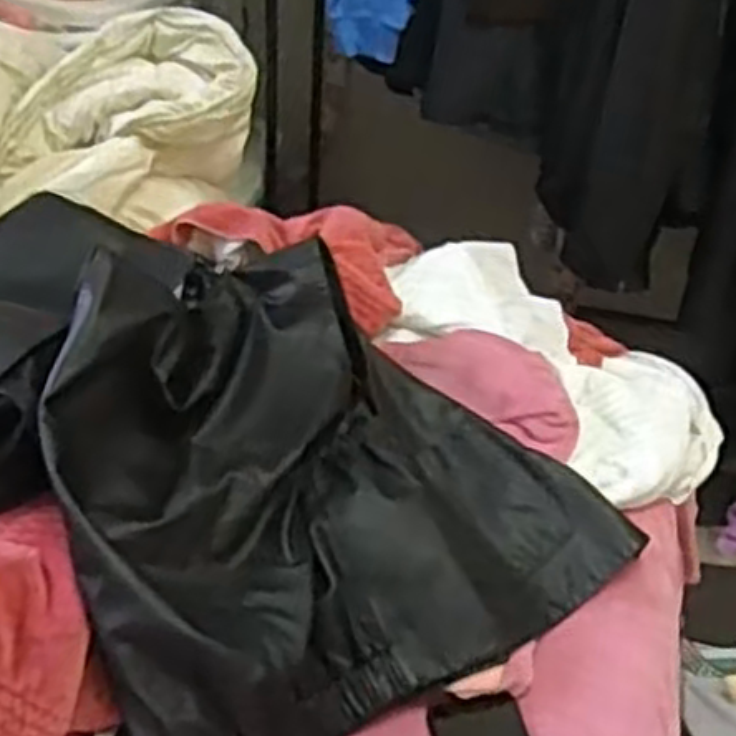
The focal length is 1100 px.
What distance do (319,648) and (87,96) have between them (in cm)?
68.5

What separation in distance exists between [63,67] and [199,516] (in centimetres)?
61.9

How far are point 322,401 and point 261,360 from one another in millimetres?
71

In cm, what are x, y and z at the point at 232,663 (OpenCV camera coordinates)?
(-9.5, 20.8, 80.0)

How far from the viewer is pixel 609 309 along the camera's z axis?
1.534 meters

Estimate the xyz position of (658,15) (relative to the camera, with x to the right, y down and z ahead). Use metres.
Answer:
(0.348, -0.422, 1.277)

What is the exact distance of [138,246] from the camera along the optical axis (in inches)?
42.30

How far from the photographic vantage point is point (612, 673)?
3.176ft

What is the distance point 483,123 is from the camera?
1.470 m

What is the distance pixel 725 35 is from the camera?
128.4cm

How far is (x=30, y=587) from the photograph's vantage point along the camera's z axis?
0.817 meters

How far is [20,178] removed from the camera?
1.228m

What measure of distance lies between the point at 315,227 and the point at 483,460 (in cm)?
35.0

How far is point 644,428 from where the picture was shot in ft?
3.896

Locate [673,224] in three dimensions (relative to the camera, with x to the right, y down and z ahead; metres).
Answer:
(0.401, -0.190, 1.418)

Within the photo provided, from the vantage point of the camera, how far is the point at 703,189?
54.45 inches

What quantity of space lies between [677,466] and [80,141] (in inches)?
29.89
